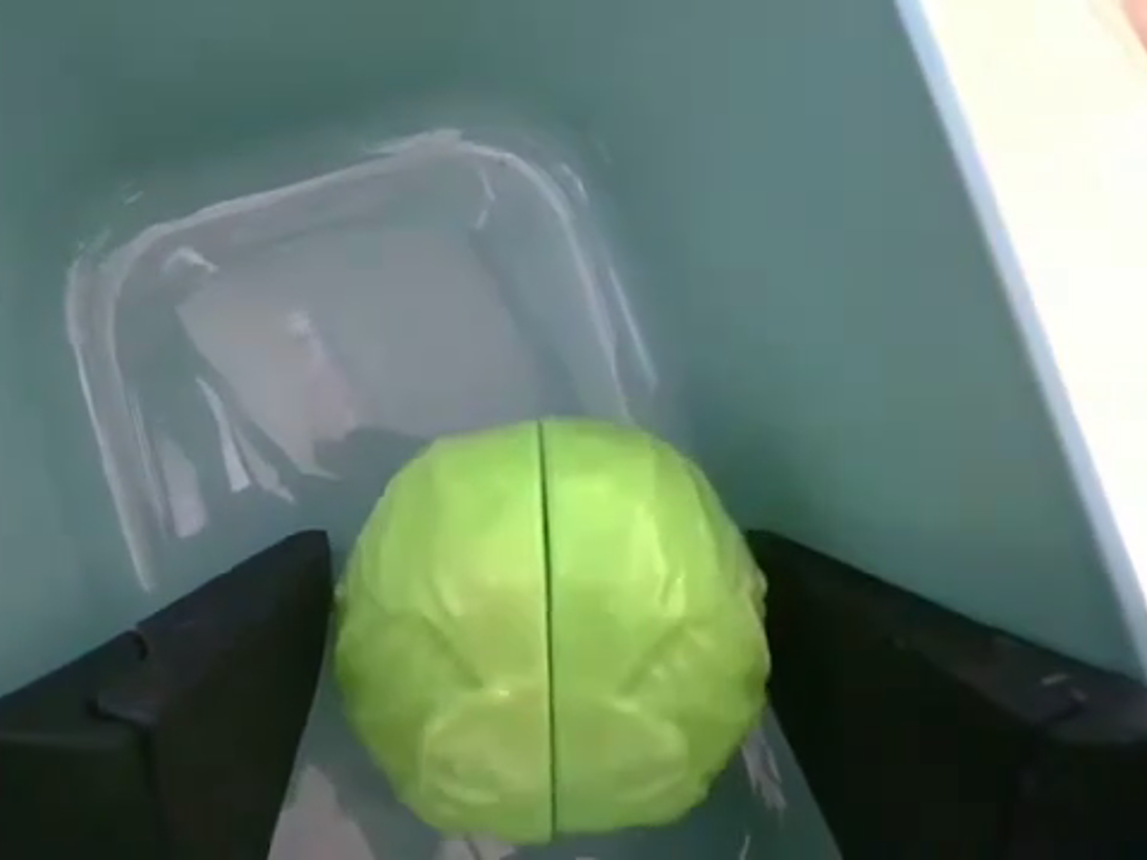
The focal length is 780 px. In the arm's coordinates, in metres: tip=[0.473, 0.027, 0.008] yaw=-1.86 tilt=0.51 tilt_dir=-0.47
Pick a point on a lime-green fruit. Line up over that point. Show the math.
Lime-green fruit: at (548, 627)
Where the gripper would land: (538, 571)
Error right in the image ≈ -0.005 m
Error up in the image ≈ -0.006 m
Image right, in the arm's axes = (cos(yaw), sin(yaw)) = (cos(-1.86), sin(-1.86)) = (-0.285, -0.958)
Image up, in the arm's axes = (-sin(yaw), cos(yaw)) = (0.958, -0.285)
Move = error right × image right + error up × image up = -0.005 × (-0.285, -0.958) + (-0.006) × (0.958, -0.285) = (-0.004, 0.006) m
Target = tip + move = (0.473, 0.027) + (-0.004, 0.006) = (0.469, 0.033) m
Distance to move = √((-0.004)² + 0.006²) = 0.007 m
Already lined up (within 0.02 m)? 0.007 < 0.02, so yes
